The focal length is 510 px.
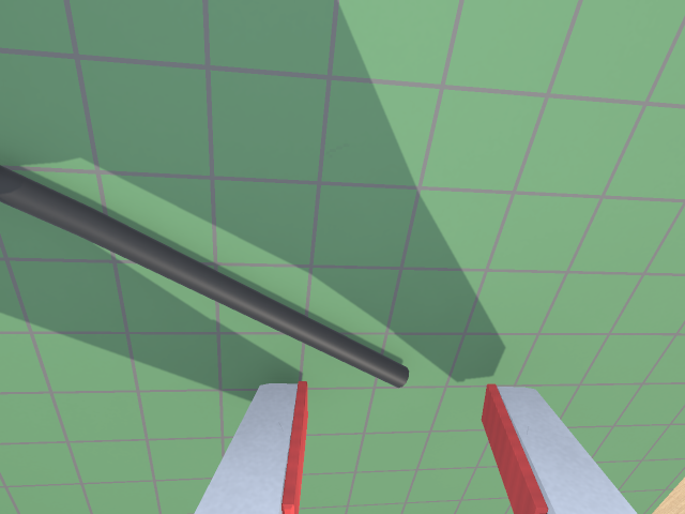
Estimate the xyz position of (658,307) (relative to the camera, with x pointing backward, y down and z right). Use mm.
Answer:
(-91, 9, 57)

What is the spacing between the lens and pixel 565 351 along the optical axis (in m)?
0.096

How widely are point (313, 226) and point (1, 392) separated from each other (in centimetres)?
6.1

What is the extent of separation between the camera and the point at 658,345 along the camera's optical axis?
9.8 cm

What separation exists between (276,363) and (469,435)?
0.156 ft

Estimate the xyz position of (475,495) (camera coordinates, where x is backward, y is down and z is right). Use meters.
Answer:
(-0.124, 0.058, 0.033)

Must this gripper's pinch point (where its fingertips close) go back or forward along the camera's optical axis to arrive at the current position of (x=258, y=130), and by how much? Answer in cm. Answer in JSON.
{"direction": "back", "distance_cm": 2.8}

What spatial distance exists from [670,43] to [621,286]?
0.040 m

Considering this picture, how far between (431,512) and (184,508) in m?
0.060

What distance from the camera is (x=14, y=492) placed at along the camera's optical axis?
102 millimetres

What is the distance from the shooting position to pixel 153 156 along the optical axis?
64 millimetres

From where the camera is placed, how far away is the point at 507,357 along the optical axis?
0.311 feet

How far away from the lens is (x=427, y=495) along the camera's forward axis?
12.1cm

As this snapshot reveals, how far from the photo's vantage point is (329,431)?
102mm

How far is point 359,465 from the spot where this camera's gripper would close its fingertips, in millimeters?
27

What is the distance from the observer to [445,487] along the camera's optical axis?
12.0 centimetres

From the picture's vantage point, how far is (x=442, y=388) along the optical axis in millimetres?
98

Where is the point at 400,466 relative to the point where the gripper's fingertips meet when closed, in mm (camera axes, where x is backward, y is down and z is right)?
(-21, 21, 3)

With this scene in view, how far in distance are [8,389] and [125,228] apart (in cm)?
4.2

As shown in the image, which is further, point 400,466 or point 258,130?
point 400,466

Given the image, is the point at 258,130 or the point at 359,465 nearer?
the point at 258,130

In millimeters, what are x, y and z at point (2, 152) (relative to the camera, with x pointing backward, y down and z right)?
(-62, -13, -41)

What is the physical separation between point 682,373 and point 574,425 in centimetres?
2.4
